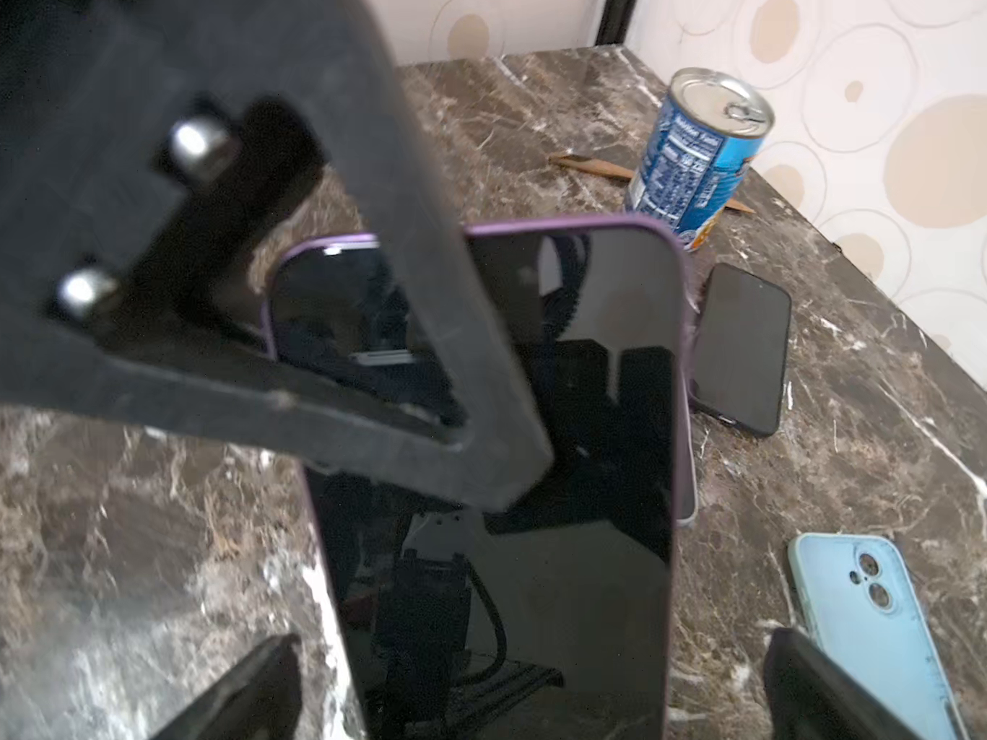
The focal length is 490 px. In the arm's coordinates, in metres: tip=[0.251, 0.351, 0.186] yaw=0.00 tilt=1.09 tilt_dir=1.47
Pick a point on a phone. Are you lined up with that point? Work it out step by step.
Phone: pixel (746, 307)
Going straight down, the gripper lands at: (511, 670)
Gap right in the picture ≈ 0.218 m
Gap up in the picture ≈ 0.268 m
Picture right, in the arm's axes = (cos(yaw), sin(yaw)) = (cos(0.00), sin(0.00)) = (1.000, 0.000)
Picture up, in the arm's axes = (-sin(yaw), cos(yaw)) = (0.000, 1.000)
Move = gap right × picture right + gap up × picture up = 0.218 × (1.000, 0.000) + 0.268 × (0.000, 1.000) = (0.218, 0.268) m
New position = tip + move = (0.251, 0.351) + (0.218, 0.268) = (0.469, 0.619) m
Distance to move = √(0.218² + 0.268²) = 0.345 m
Lined up (within 0.02 m)? 0.345 ≥ 0.02, so no
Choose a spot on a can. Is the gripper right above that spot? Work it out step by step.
Can: pixel (712, 127)
Going straight down, the gripper lands at: (511, 670)
Gap right in the picture ≈ 0.147 m
Gap up in the picture ≈ 0.326 m
Picture right, in the arm's axes = (cos(yaw), sin(yaw)) = (cos(0.00), sin(0.00)) = (1.000, 0.000)
Picture up, in the arm's axes = (-sin(yaw), cos(yaw)) = (0.000, 1.000)
Move = gap right × picture right + gap up × picture up = 0.147 × (1.000, 0.000) + 0.326 × (0.000, 1.000) = (0.147, 0.326) m
New position = tip + move = (0.251, 0.351) + (0.147, 0.326) = (0.398, 0.677) m
Distance to move = √(0.147² + 0.326²) = 0.358 m
Lined up (within 0.02 m)? 0.358 ≥ 0.02, so no
